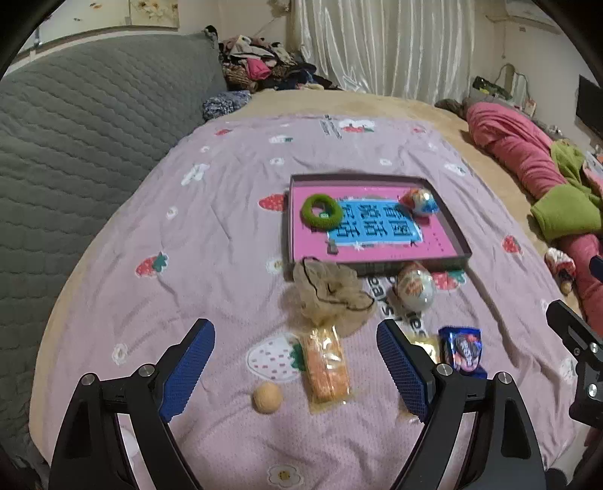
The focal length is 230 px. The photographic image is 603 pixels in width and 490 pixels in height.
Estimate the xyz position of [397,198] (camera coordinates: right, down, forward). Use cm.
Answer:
(20.9, -12.5, 44.4)

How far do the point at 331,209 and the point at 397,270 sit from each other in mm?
161

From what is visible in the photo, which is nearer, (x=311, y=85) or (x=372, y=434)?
(x=372, y=434)

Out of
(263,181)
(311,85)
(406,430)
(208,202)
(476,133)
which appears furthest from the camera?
(311,85)

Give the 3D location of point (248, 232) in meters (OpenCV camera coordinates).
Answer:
(-0.085, -0.044, 0.393)

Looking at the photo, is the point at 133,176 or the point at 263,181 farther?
the point at 133,176

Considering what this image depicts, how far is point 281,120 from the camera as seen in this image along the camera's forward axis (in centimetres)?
76.1

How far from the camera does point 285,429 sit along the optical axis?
0.644 feet

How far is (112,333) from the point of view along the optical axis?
0.818ft

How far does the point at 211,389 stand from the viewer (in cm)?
22.5

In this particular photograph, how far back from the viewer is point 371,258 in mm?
350

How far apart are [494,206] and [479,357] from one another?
44.5 cm

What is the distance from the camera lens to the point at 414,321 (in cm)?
27.4

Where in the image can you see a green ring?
[321, 211]

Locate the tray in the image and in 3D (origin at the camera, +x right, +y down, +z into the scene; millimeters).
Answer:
[458,236], at (291, -40, 348)

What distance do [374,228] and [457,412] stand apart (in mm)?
365

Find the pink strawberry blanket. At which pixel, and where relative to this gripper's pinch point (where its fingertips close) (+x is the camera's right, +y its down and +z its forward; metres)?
[211,241], offset (-0.147, -0.062, 0.247)

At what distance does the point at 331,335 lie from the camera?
24.1 centimetres

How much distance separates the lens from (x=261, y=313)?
29.2 cm

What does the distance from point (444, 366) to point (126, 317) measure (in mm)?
375
